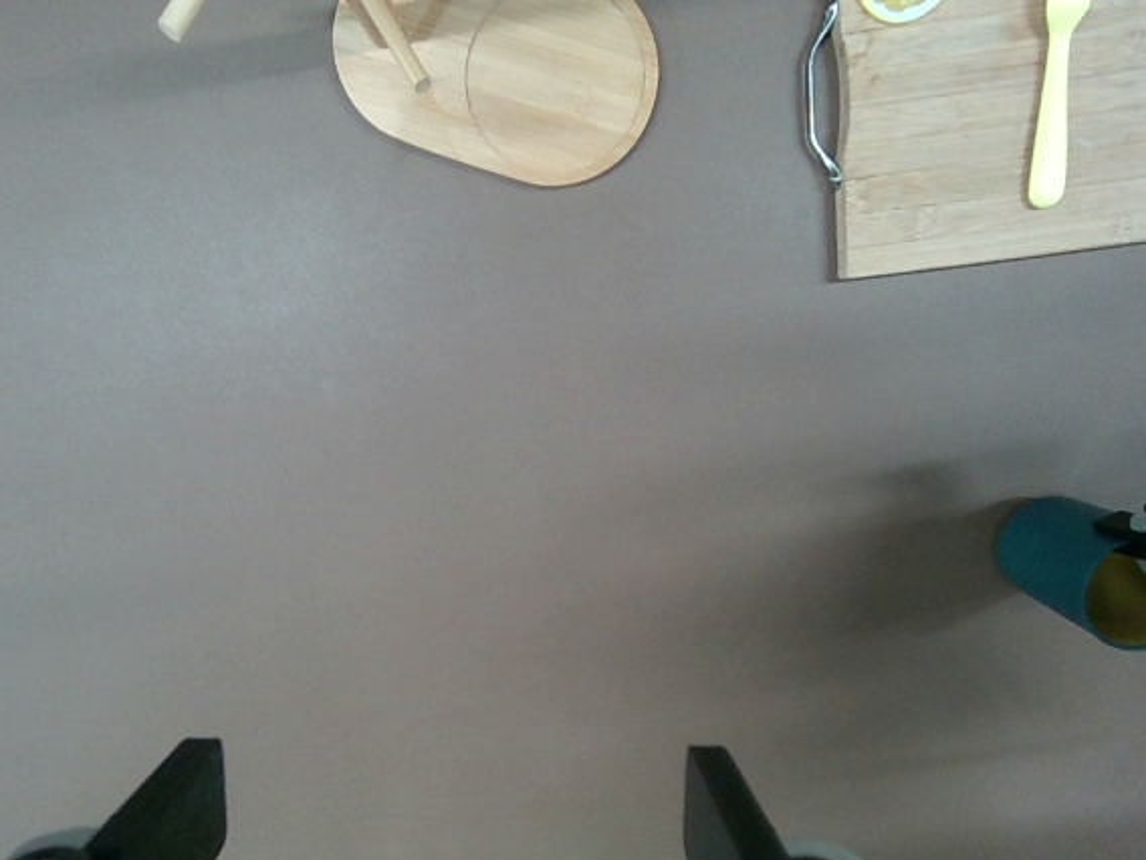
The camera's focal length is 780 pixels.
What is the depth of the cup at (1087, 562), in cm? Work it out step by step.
Physical size ≈ 5.9 cm
Opposite edges: (1057, 612), (1105, 535)
Size in the image = √((1105 - 1057)² + (612 - 535)²) = 91 px
Distance = focal length × physical size / size in the image = 780 × 5.9 / 91 = 50.6 cm
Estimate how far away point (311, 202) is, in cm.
54.8
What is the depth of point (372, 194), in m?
0.546
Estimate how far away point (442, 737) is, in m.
0.642
